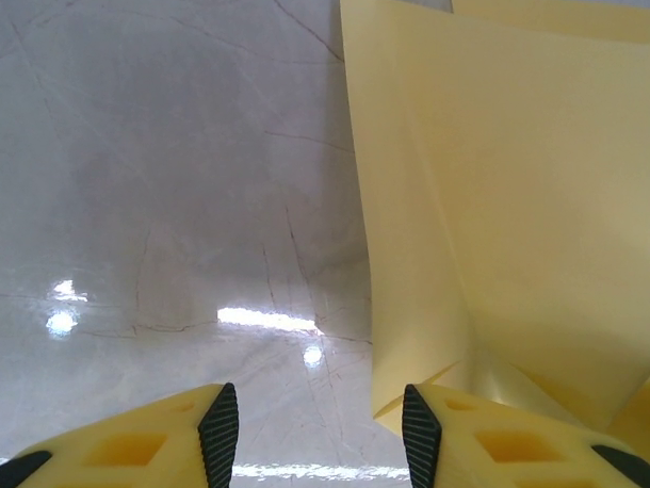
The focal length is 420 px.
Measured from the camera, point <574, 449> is 6.2 centimeters away.
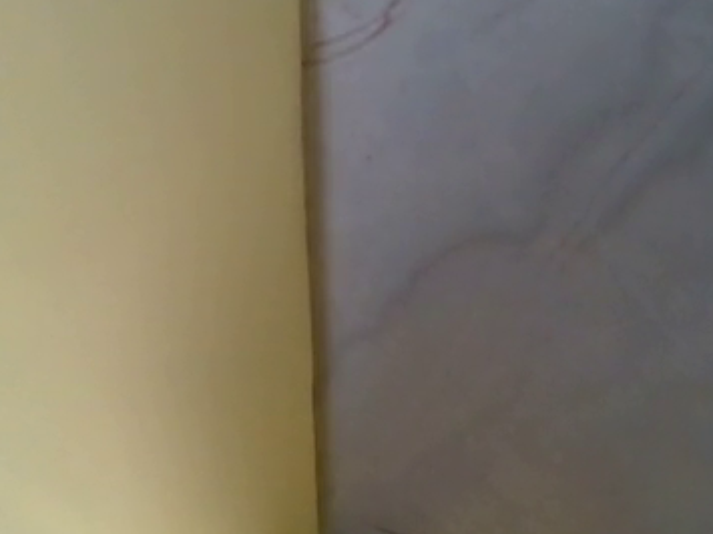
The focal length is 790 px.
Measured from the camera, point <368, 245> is 6.9 centimeters away.
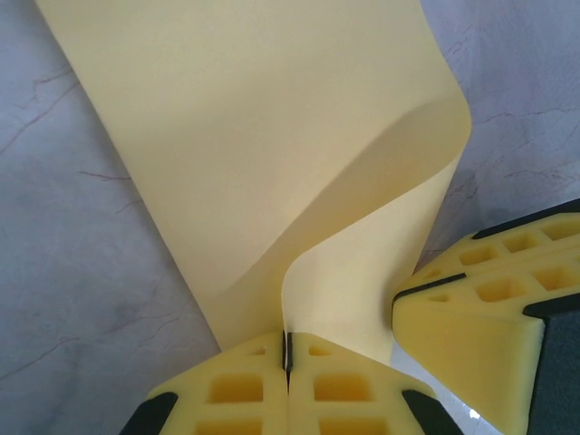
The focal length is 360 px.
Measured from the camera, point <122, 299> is 7.4 centimeters away.
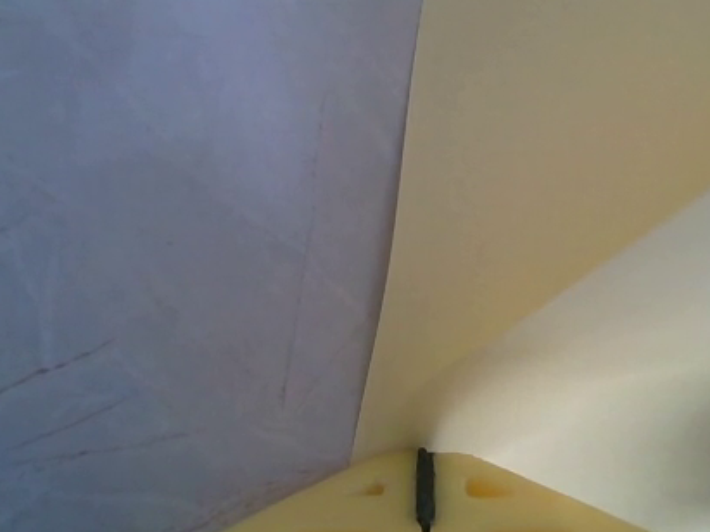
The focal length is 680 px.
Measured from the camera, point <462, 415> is 9.4 centimeters away.
